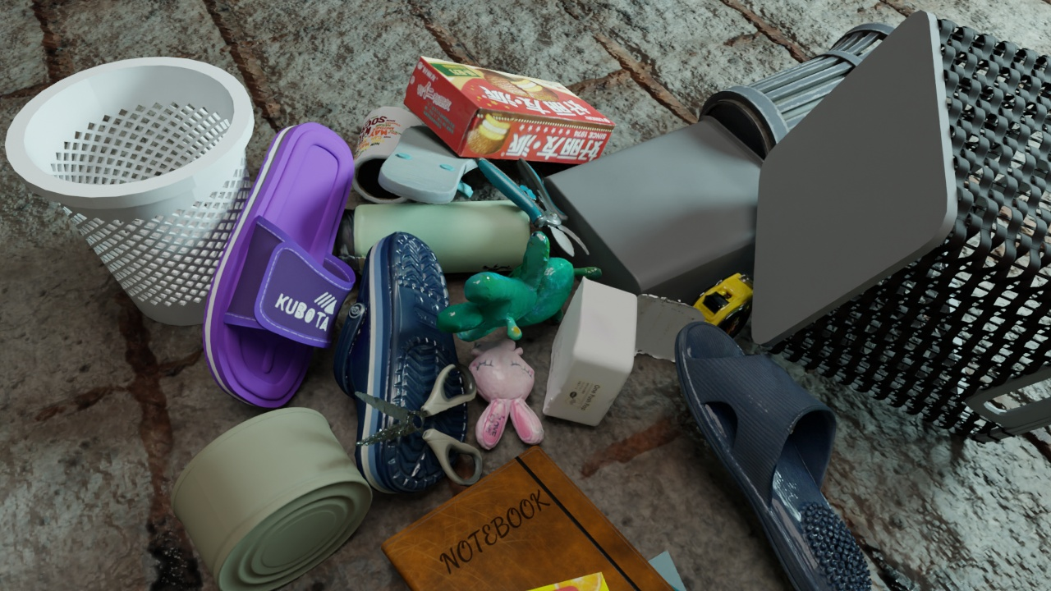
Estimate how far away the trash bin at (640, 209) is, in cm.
81.1
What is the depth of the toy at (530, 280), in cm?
68.9
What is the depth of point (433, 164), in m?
0.769
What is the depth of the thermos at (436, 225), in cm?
78.8
